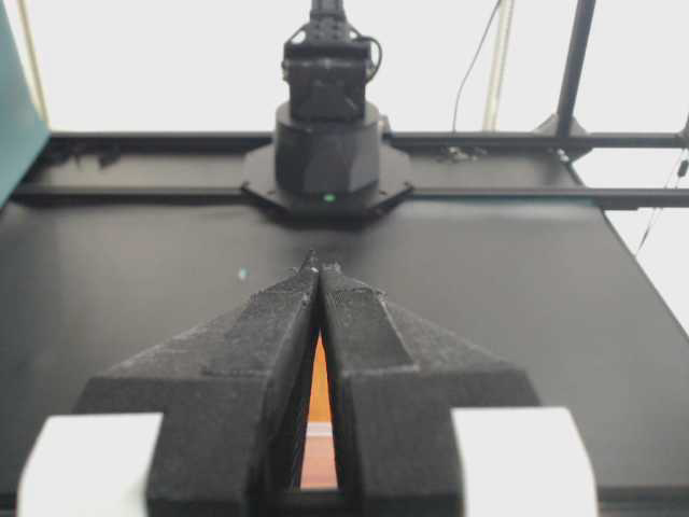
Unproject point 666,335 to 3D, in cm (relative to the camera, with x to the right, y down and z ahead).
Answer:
(29.6, 7.2, 60.3)

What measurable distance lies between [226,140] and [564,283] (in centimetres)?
51.3

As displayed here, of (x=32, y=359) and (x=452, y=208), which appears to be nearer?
(x=32, y=359)

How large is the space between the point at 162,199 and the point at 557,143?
560mm

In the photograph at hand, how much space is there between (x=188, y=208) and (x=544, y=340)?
1.407ft

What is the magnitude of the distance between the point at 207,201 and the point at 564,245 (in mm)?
410

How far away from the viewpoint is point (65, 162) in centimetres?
92.3

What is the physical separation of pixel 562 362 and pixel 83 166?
65.7 cm

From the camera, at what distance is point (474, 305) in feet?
2.089

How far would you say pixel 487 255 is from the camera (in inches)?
28.17

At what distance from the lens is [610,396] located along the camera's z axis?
53.3cm

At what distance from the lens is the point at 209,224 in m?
0.770

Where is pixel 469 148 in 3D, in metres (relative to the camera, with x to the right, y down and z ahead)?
(0.196, -0.151, 0.976)

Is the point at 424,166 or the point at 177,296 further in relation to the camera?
the point at 424,166

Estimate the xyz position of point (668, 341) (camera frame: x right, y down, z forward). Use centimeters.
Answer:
(29.2, 7.6, 59.3)

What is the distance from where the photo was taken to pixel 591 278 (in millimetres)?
680

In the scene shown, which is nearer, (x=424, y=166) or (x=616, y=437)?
(x=616, y=437)

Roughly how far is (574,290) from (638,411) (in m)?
0.166

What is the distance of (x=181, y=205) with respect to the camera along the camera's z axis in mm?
811

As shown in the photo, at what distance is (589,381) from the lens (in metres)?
0.547

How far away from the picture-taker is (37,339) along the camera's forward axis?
587 millimetres
